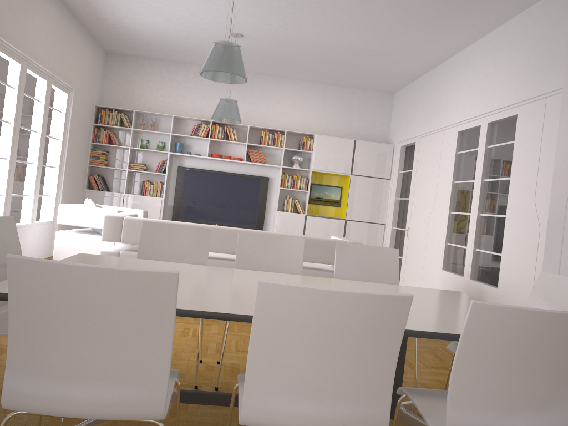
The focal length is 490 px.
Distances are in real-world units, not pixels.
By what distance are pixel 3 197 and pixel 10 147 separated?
0.57 metres

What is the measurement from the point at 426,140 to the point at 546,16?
9.43 ft

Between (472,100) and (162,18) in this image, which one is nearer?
(472,100)

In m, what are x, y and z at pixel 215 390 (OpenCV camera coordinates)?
(-0.41, 1.12, 2.93)

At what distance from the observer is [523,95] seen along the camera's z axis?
5072 mm

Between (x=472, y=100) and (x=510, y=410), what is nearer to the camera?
(x=510, y=410)

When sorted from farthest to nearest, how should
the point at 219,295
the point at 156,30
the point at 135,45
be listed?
the point at 135,45 → the point at 156,30 → the point at 219,295

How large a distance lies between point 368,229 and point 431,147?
2.22m

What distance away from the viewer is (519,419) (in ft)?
5.18

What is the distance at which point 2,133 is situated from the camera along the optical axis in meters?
5.39

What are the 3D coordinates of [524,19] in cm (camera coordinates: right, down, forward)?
(255, -194, 523)

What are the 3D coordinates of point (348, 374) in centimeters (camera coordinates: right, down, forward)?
(20, 53, 152)

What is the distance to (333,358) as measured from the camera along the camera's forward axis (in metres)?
1.50

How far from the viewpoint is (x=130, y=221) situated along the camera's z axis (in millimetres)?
4832

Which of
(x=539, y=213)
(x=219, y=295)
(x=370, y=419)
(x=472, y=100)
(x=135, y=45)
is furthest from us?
(x=135, y=45)

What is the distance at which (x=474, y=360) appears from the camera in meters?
1.56

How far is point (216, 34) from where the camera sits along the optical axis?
7181mm

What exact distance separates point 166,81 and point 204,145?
136 cm

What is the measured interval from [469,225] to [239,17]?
12.8 feet

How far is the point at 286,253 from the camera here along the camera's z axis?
3478mm

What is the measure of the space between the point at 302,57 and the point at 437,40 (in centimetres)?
223

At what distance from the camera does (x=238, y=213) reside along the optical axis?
8.96 m

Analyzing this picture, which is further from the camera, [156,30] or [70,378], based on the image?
[156,30]
